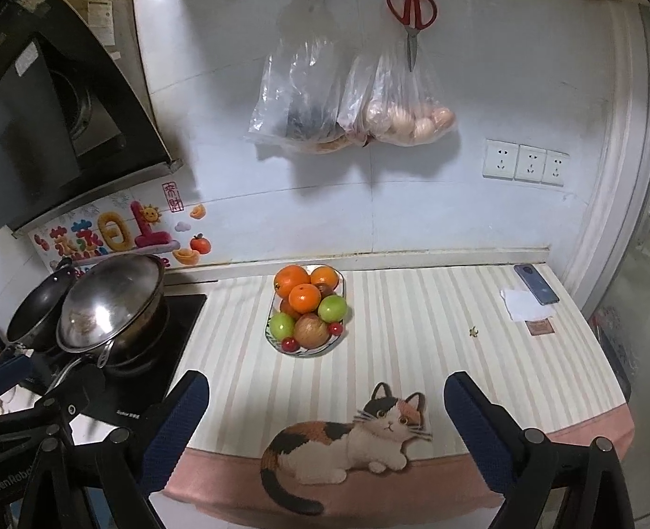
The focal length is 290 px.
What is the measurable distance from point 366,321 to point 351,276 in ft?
0.496

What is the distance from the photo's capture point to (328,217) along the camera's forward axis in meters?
0.674

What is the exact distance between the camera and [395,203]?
64.2 centimetres

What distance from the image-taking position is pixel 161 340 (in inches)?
23.74

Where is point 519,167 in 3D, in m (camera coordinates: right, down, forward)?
(0.459, -0.242, 0.549)

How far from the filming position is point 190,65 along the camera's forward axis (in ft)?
1.440

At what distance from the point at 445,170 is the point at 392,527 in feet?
2.303

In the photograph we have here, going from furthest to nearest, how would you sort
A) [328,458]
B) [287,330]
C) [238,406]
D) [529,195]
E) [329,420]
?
1. [529,195]
2. [287,330]
3. [238,406]
4. [329,420]
5. [328,458]

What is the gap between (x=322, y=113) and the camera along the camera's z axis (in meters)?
0.427

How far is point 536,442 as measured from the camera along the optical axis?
56 mm

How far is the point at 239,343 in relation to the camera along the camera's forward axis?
0.591m

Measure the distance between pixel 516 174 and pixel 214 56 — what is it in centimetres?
70.8

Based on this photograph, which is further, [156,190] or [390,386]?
[156,190]

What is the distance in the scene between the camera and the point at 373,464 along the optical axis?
36.3cm

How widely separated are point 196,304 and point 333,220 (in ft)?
1.344

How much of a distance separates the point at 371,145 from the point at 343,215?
0.181 metres

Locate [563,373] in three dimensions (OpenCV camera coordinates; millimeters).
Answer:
(500, 212, 418)

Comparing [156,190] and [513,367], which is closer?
[513,367]

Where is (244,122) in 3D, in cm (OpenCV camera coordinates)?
(-16.4, -29.7, 53.3)

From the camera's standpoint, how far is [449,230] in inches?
26.67

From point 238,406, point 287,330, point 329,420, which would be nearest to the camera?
point 329,420

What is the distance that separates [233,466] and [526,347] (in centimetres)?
61.7

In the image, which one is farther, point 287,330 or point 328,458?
point 287,330
